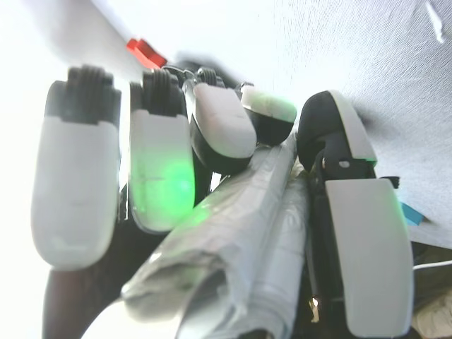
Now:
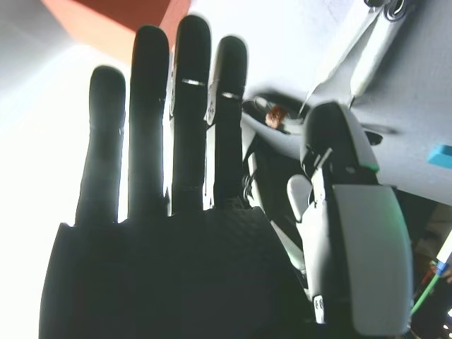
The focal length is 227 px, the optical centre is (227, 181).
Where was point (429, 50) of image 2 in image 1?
out of view
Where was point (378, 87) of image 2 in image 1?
[384, 131]
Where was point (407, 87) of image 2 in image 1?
[427, 148]
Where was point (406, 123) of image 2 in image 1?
[383, 173]
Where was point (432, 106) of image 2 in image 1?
[436, 177]
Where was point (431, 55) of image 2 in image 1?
out of view
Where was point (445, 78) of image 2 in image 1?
out of view
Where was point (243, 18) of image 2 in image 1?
out of view
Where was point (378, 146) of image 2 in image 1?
hidden
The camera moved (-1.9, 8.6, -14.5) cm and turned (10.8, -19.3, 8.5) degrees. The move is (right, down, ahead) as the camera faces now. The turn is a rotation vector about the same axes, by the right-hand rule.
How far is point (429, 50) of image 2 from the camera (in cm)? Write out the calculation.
Match in image 1: out of view, so can't triangulate
Depth ≈ 19.5 cm
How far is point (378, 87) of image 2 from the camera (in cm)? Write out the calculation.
Match in image 1: (384, 131)
Lens distortion: too large to triangulate
Depth ≈ 27.6 cm
